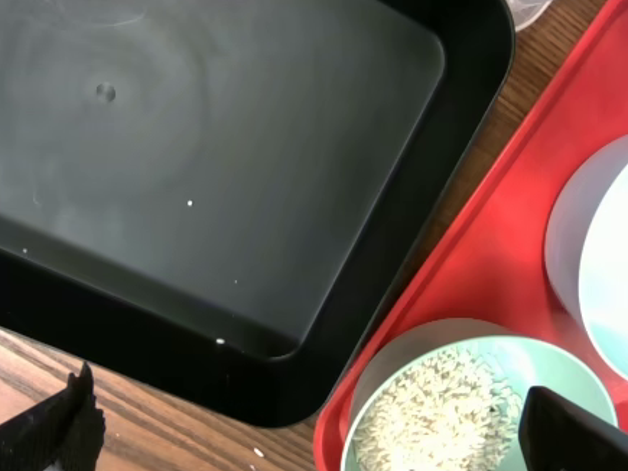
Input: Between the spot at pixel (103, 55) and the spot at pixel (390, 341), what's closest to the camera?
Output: the spot at pixel (103, 55)
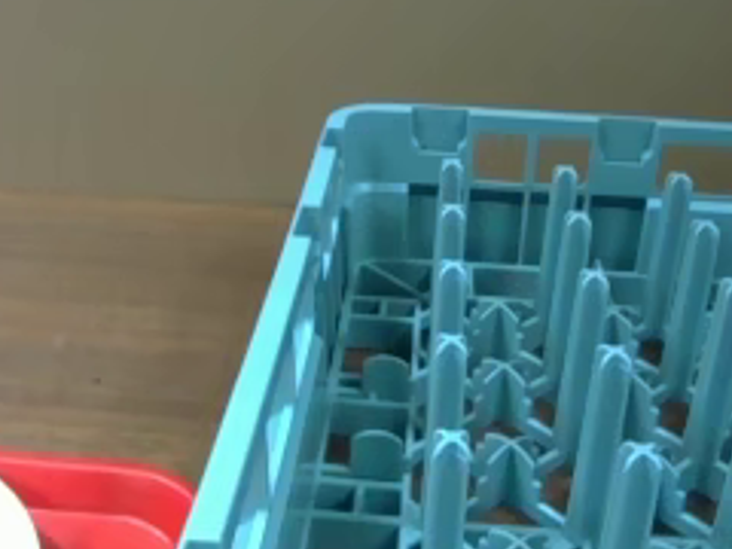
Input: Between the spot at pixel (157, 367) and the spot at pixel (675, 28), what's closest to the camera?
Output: the spot at pixel (157, 367)
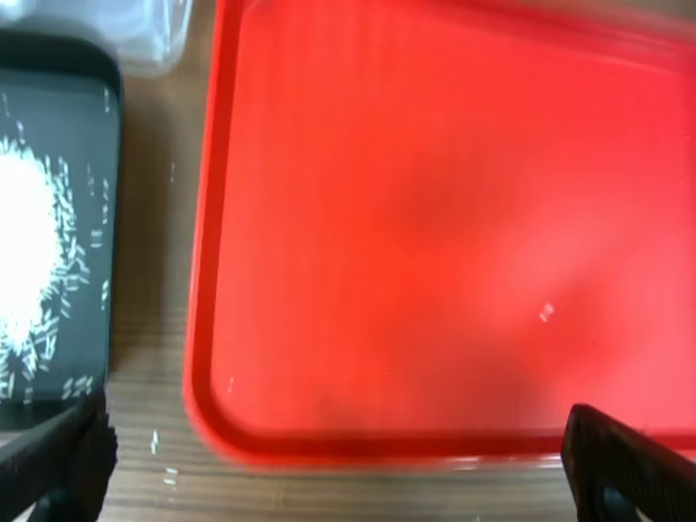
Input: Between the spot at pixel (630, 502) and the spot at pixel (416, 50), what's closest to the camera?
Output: the spot at pixel (630, 502)
